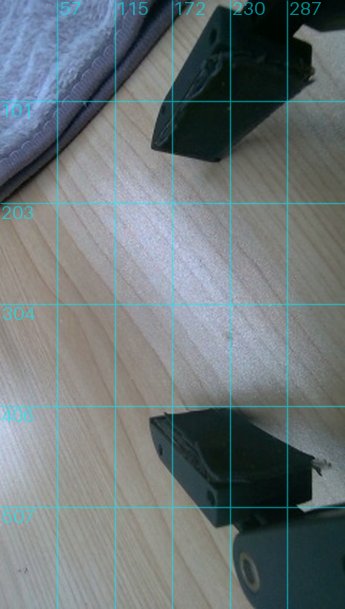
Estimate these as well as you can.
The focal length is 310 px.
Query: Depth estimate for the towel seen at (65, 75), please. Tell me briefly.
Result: 0.118 metres.
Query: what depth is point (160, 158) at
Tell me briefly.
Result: 0.113 metres or so.
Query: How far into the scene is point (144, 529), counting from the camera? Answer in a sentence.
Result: Point (144, 529) sits about 0.113 metres away.
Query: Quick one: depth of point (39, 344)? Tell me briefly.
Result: Looks like 0.136 metres.
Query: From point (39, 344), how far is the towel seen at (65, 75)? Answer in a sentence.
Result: That's roughly 0.108 metres.
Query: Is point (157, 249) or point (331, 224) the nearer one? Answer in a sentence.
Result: It looks like point (331, 224) is nearer.
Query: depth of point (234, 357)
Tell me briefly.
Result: Maybe 0.101 metres.
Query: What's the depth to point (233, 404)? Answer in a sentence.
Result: I'd say 0.101 metres.
